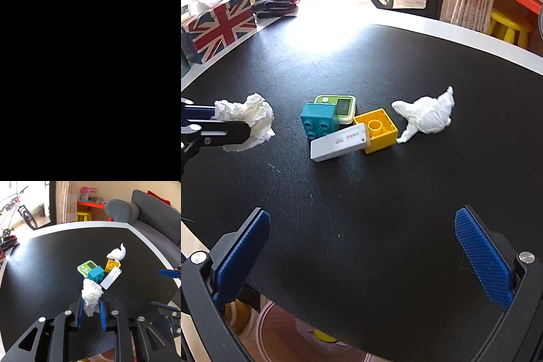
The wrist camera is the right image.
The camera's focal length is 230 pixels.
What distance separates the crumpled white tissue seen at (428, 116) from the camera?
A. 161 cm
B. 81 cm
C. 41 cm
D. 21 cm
D
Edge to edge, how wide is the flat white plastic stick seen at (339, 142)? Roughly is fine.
2 cm
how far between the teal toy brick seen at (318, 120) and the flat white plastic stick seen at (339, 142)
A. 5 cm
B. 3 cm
B
